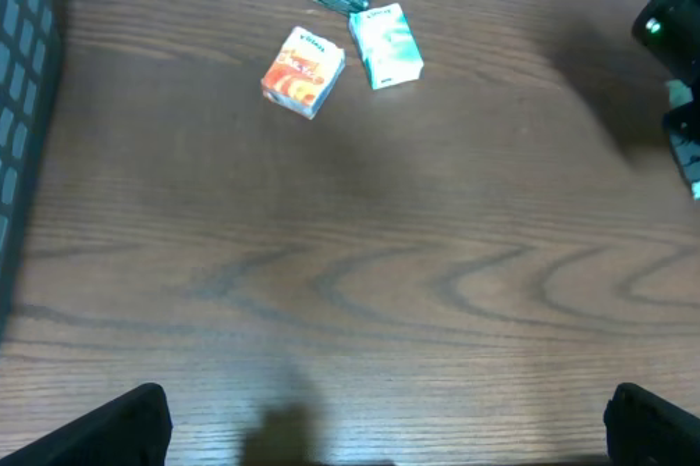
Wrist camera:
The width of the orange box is 0.06 meters.
